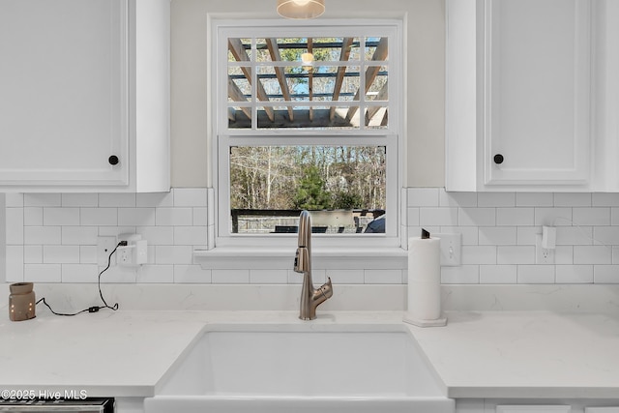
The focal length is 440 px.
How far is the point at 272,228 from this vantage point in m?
1.95

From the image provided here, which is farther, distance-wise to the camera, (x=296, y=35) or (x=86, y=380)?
(x=296, y=35)

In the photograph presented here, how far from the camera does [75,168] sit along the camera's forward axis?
152 centimetres

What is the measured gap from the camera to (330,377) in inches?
63.7

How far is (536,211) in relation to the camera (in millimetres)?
1804

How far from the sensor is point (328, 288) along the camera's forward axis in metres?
1.69

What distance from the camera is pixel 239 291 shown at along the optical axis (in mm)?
1830

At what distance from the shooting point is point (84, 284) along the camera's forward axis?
182 centimetres

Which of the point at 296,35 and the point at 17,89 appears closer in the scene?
the point at 17,89

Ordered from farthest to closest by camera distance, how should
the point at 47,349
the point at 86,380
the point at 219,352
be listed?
1. the point at 219,352
2. the point at 47,349
3. the point at 86,380

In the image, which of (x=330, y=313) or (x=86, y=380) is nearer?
(x=86, y=380)

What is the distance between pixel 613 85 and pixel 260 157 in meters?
1.33

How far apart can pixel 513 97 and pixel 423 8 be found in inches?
22.8

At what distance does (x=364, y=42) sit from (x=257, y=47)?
0.47 metres

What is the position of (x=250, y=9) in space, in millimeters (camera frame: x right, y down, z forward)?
(-243, -818, 1819)

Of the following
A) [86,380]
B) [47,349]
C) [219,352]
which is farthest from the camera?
[219,352]

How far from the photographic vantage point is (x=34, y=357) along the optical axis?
131 centimetres

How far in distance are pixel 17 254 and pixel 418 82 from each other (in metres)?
1.81

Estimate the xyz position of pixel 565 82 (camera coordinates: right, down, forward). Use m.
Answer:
(0.88, -0.42, 1.50)

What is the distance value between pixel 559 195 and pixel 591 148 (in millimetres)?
335

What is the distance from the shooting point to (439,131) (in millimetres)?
1815

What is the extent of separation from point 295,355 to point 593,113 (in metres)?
1.36

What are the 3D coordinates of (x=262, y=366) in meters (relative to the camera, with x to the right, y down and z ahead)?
(-0.18, 0.60, 1.64)
